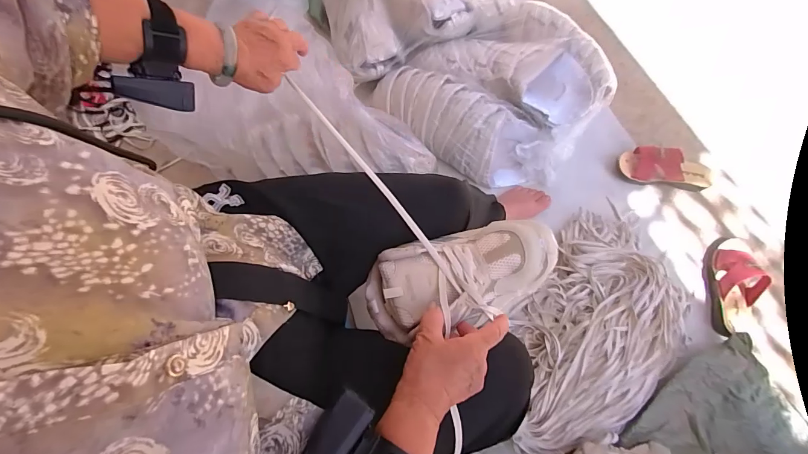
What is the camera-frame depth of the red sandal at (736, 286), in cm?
81.6
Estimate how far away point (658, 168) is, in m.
0.863
